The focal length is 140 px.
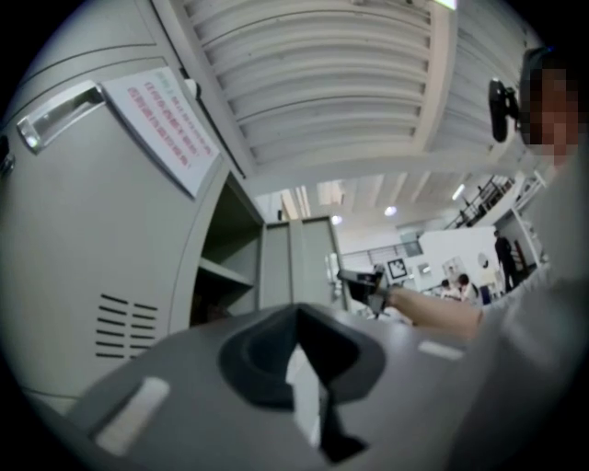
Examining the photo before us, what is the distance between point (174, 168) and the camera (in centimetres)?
15.1

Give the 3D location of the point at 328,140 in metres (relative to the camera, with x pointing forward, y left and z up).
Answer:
(1.221, -0.327, 0.971)

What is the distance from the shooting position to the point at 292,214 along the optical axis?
16.536 feet

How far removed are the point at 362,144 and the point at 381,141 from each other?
246 mm

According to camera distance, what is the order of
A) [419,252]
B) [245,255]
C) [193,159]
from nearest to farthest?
[193,159], [245,255], [419,252]

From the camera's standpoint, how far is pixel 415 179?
408.1cm

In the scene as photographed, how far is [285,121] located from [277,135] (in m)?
0.155

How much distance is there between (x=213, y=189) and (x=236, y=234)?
35.9 cm

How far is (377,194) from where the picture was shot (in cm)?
492.5

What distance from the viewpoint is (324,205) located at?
5.504 metres

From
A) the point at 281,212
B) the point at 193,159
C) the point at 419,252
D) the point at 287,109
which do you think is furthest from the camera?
the point at 419,252

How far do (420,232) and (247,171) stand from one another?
757.5 centimetres

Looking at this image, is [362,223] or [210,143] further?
[362,223]

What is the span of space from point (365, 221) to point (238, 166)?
633.8cm

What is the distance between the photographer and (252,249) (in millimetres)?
532

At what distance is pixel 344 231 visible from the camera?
6.579 meters

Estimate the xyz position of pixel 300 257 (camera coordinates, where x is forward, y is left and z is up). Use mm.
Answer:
(495, -17, -76)

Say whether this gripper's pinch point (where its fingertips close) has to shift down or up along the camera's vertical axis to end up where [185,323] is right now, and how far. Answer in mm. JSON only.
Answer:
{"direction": "down", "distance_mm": 59}

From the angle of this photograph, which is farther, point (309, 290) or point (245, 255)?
point (245, 255)

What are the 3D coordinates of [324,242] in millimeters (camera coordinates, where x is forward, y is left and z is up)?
(520, -109, -24)

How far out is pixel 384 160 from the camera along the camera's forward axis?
1124mm

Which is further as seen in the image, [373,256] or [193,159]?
[373,256]

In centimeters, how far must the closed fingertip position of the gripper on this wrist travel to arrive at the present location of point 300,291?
35.3

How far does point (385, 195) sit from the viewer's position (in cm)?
493.2

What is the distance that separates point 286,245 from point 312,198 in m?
4.893

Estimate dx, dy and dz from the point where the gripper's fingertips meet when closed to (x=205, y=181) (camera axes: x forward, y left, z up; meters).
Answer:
(0.114, 0.176, 0.156)

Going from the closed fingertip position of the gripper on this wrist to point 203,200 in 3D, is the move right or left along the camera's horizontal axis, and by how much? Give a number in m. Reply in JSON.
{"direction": "left", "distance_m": 0.171}
